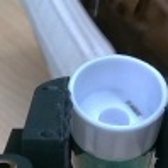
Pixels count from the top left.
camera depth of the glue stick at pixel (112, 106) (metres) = 0.101
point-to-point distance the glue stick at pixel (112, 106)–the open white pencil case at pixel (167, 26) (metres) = 0.158
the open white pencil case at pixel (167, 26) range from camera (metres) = 0.245
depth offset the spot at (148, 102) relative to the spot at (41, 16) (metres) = -0.133
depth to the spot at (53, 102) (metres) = 0.089
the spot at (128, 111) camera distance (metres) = 0.100
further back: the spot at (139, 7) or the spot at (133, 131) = spot at (139, 7)
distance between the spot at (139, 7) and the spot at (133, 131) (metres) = 0.203
